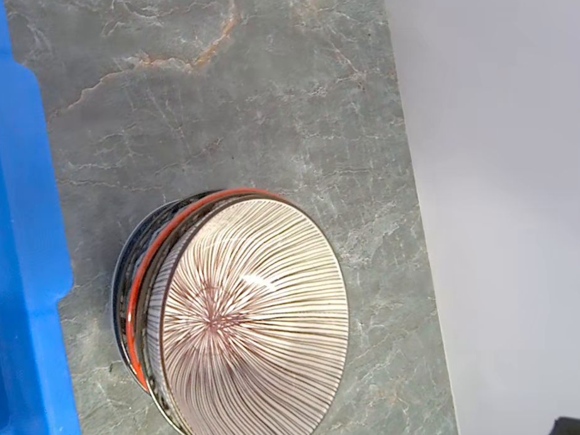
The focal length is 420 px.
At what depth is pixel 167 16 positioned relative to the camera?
0.325m

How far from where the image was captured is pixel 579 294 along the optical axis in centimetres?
45.1

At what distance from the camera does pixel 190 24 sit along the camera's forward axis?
338 mm

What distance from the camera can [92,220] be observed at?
0.847ft

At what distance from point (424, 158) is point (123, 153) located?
35.1cm

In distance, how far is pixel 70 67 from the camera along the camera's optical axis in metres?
0.265

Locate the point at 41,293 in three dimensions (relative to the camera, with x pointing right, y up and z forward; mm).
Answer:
(-95, -27, 146)

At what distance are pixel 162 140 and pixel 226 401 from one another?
180 mm

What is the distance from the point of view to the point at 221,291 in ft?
0.758

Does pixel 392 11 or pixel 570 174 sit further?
pixel 392 11

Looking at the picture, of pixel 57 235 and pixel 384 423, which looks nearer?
pixel 57 235

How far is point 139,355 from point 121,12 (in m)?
0.235

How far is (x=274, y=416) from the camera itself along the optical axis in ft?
0.698

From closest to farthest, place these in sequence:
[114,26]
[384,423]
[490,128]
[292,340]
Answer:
[292,340], [114,26], [384,423], [490,128]

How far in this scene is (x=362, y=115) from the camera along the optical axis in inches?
18.35

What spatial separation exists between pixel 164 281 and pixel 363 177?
0.323 m

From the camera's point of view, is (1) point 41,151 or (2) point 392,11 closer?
(1) point 41,151

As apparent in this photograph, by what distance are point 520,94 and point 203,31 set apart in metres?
0.316

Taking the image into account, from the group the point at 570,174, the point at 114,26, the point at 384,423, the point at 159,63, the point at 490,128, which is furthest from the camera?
the point at 490,128

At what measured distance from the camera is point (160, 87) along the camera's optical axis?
31.0 centimetres

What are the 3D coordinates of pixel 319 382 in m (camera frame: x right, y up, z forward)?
(0.014, -0.082, 0.227)

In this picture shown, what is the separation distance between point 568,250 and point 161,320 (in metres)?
0.427

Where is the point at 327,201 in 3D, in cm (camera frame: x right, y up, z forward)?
(3.1, 1.2, 41.4)
